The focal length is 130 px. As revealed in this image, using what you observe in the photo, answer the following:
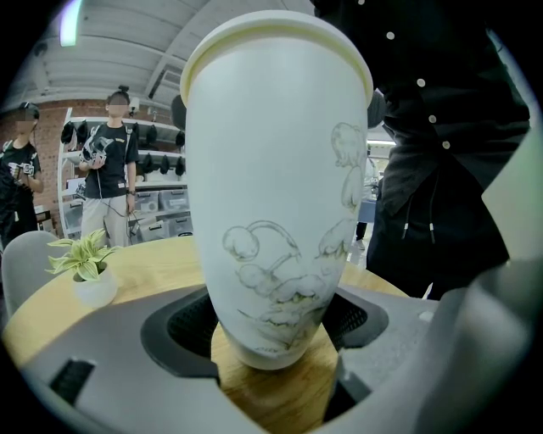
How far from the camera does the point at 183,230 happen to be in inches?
75.50

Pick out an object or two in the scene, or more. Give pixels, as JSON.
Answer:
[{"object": "faint line drawing", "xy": [293, 289]}, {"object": "round pale wooden table", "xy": [153, 271]}]

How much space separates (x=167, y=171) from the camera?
4.918 feet

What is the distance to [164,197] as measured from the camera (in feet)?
4.730

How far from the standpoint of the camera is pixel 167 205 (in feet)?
4.944

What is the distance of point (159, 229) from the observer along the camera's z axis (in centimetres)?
144.4

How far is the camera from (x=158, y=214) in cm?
146.4

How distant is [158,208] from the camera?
1.485 meters
